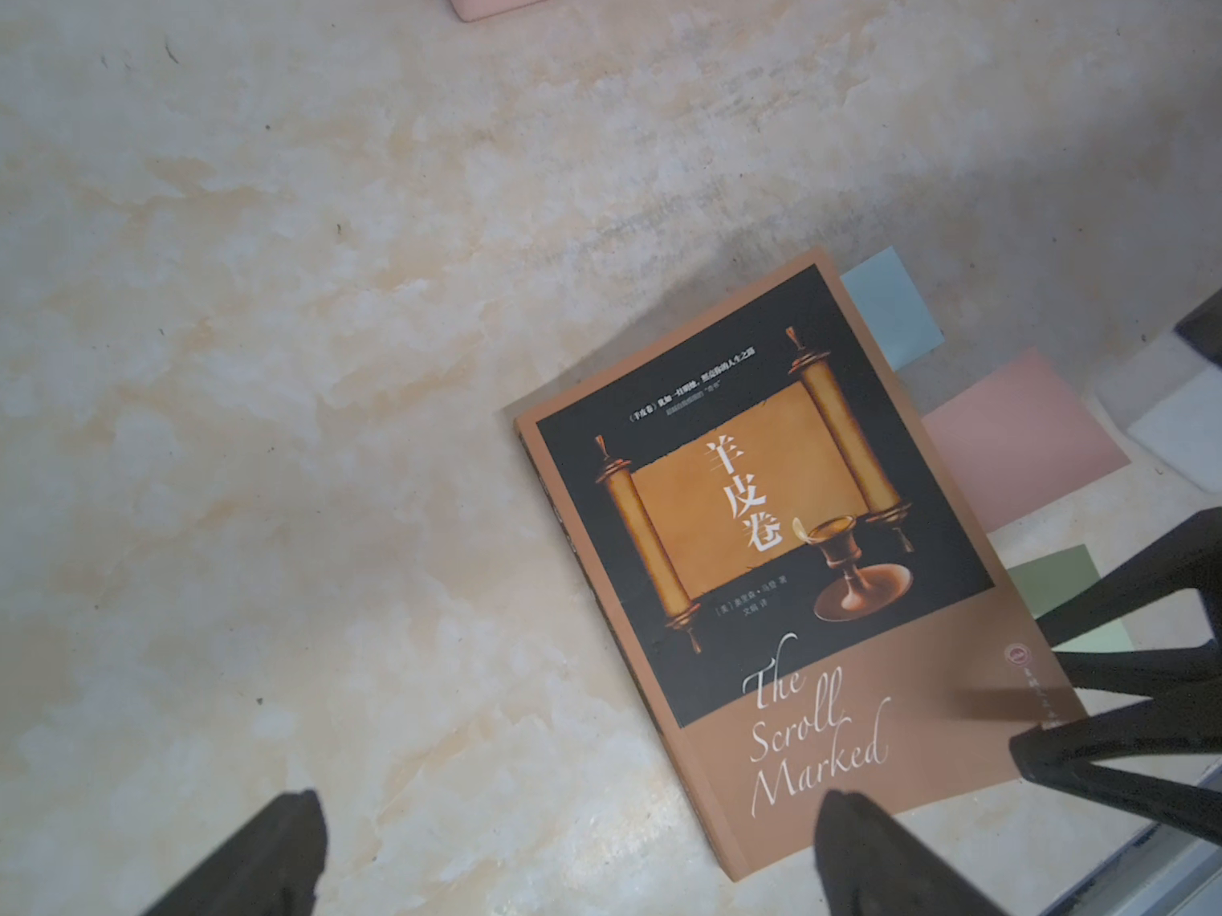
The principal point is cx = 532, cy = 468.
<question>Where is the book located with respect to the camera? Answer as x, y, z in centimeters, with axes x right, y up, z backward.</question>
<answer>[11.4, -5.9, -21.1]</answer>
